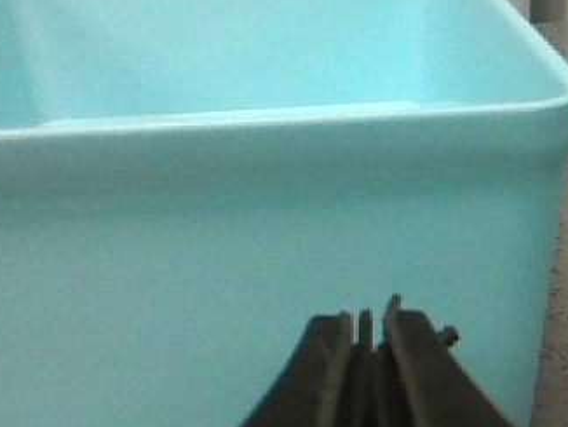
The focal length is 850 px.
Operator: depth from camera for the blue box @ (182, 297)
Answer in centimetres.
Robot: Around 20 centimetres.
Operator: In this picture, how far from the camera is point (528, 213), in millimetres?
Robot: Around 184 millimetres.
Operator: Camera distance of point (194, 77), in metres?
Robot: Around 0.49 metres.
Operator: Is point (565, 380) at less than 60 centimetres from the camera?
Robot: Yep.
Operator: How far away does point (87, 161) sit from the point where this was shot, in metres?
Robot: Around 0.18 metres.
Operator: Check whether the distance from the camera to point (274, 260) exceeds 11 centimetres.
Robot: Yep.
